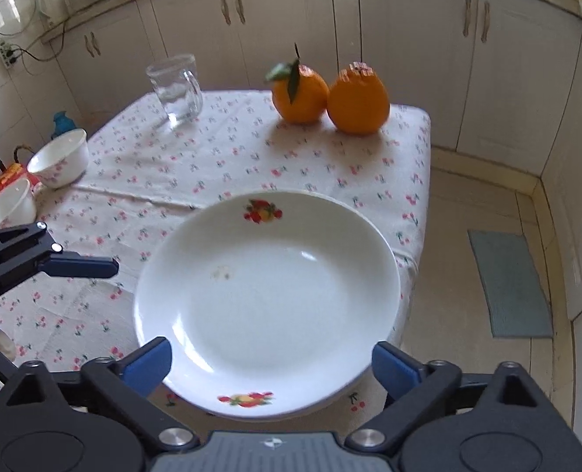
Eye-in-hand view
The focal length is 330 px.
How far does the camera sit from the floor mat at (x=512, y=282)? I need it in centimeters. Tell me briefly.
Approximately 82.0 cm.
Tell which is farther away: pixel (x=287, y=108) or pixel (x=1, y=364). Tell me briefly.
Pixel (x=287, y=108).
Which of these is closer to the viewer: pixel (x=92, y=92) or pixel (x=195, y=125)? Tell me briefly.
Going with pixel (x=195, y=125).
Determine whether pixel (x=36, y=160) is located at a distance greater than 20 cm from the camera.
yes
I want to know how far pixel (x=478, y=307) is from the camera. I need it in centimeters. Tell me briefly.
78.9 cm.
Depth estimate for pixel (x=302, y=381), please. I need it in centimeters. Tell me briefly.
Looks like 17.8 cm.
